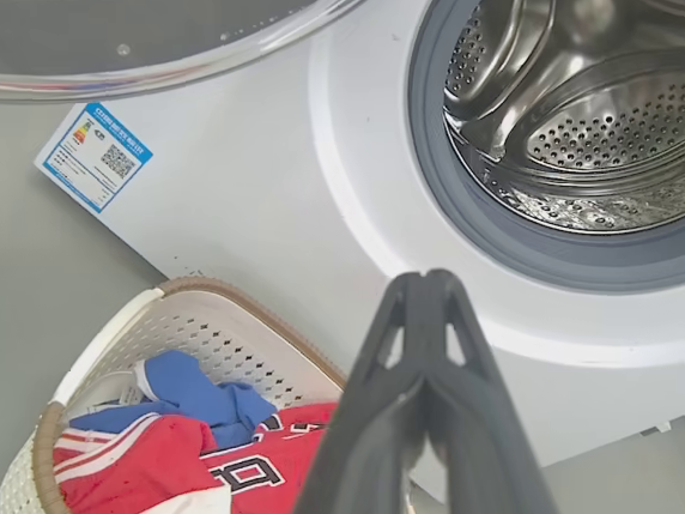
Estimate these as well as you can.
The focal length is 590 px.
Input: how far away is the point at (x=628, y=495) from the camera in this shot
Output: 110.9 centimeters.
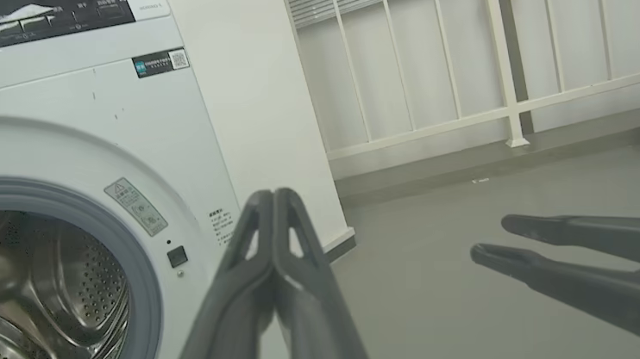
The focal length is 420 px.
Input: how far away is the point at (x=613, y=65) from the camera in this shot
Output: 180.0 centimeters.
